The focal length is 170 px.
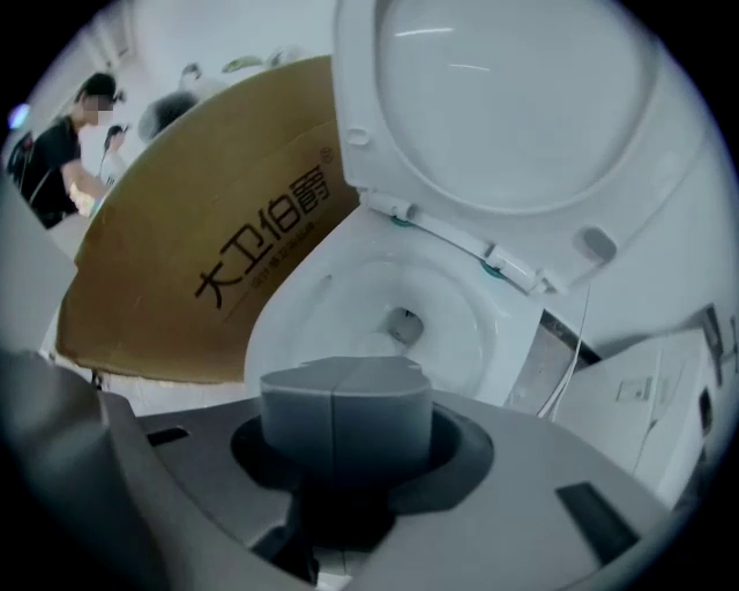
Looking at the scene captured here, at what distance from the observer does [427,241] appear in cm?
25.7

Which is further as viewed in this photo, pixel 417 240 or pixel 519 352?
pixel 417 240

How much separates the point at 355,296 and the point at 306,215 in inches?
7.95

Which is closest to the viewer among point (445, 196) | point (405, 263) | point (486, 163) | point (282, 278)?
point (486, 163)

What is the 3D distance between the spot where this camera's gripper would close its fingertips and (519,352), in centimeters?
21.9

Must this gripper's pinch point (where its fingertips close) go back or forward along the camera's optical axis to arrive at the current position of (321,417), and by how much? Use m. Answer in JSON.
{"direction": "back", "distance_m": 0.049}

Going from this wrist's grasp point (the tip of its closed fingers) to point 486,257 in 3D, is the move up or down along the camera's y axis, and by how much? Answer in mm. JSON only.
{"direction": "up", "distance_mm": 108}

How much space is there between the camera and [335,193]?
14.23 inches

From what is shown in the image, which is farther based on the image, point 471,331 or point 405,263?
point 405,263

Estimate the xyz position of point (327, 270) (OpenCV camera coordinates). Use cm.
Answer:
(-6.5, -4.8, 29.4)

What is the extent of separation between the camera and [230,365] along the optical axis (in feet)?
1.24

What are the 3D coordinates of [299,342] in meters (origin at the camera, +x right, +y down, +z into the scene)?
(-0.123, 0.082, 0.311)

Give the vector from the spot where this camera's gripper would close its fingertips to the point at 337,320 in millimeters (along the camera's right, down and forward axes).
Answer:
(-50, -8, 251)

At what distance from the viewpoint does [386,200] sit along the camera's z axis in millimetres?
246

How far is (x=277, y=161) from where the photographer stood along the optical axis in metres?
0.23

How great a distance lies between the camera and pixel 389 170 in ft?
0.66

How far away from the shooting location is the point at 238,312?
333 mm

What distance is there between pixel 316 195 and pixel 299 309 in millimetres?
241

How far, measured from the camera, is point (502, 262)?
0.617ft

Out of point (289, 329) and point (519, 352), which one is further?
point (289, 329)

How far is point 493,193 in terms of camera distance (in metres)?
0.14

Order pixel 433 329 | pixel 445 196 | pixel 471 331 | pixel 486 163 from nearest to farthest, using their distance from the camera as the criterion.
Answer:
1. pixel 486 163
2. pixel 445 196
3. pixel 471 331
4. pixel 433 329

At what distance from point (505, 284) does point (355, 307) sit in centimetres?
27.5

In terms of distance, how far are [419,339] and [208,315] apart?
0.46 meters

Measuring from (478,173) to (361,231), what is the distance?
0.20 meters

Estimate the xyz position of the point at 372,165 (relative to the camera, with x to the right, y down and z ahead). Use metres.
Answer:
(0.010, -0.186, 0.209)

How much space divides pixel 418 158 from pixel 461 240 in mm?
124
